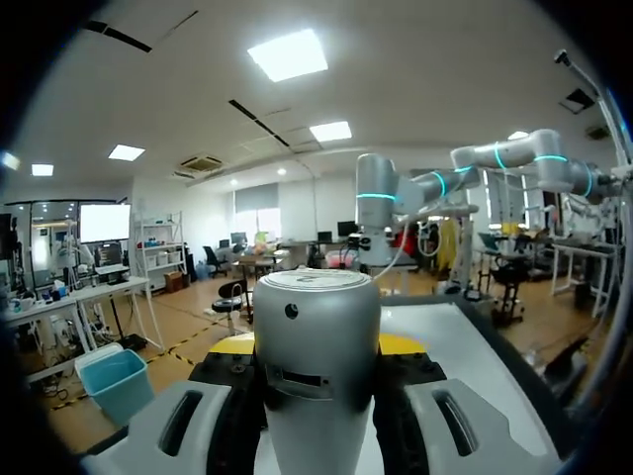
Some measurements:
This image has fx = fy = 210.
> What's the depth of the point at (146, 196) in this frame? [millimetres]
Its depth is about 3418 mm.
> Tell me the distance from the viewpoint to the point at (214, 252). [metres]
About 5.050 m.
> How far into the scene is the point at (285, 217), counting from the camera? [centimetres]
Its depth is about 541.9 cm.
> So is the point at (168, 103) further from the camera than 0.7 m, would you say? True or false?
True.
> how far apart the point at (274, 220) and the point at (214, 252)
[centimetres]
Somewhere around 186.4 cm.
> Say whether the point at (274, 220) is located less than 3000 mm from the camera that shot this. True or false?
False.
